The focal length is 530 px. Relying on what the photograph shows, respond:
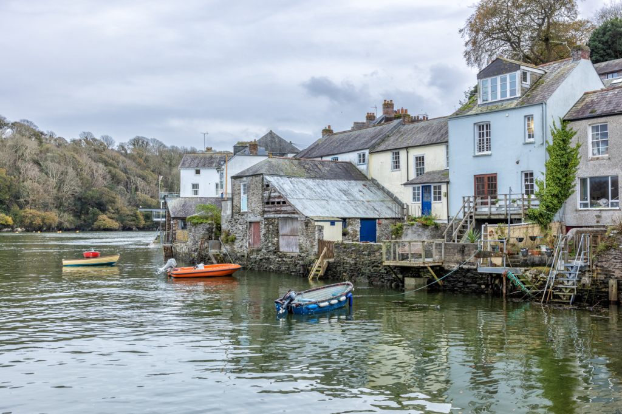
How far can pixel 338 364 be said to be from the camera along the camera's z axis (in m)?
13.9

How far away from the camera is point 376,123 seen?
51.1 m

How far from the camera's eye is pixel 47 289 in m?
28.6

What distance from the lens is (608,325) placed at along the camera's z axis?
17.7 meters

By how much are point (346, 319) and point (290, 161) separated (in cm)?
2328

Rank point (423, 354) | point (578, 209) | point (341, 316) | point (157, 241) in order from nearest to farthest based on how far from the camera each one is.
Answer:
point (423, 354) → point (341, 316) → point (578, 209) → point (157, 241)

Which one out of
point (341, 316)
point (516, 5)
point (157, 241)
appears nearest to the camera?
point (341, 316)

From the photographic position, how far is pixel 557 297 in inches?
872

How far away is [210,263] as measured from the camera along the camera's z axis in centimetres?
4294

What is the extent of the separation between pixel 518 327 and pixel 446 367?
5.69m

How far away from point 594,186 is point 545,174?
2397 millimetres

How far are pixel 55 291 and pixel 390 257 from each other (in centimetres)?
1786

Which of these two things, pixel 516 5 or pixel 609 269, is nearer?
pixel 609 269

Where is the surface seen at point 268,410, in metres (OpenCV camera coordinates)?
(-0.86, 4.15, 10.78)

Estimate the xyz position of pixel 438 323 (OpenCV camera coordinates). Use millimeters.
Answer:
(4565, 4195, 18922)

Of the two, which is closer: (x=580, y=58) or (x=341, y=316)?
(x=341, y=316)

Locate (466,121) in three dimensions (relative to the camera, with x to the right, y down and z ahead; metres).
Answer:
(9.57, -5.26, 32.53)

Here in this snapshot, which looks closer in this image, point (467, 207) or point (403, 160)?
point (467, 207)

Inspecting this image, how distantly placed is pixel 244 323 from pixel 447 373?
855 cm

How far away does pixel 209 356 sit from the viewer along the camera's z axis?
48.5 ft

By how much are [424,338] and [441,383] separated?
4.42m

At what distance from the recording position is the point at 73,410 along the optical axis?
10844mm

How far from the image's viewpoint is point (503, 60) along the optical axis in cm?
3089
